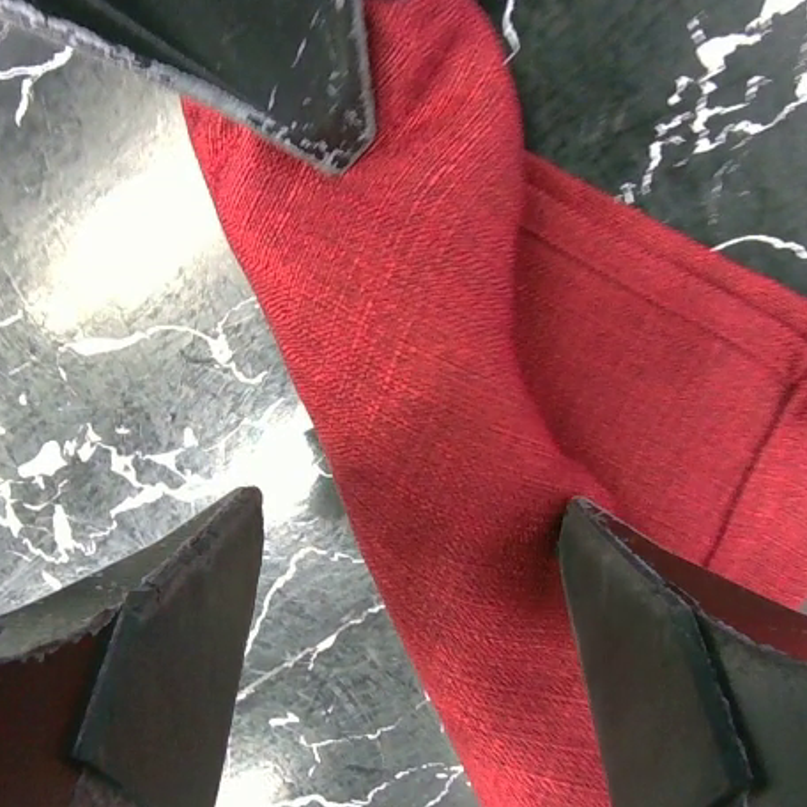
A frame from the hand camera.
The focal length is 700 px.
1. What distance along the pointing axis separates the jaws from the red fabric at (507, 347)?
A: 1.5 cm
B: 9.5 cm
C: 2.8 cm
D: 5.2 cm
C: 2.8 cm
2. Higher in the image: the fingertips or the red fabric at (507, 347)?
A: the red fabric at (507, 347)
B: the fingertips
A: the red fabric at (507, 347)
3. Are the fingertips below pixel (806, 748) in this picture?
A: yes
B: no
B: no
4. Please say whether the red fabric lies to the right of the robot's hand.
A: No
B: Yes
B: Yes
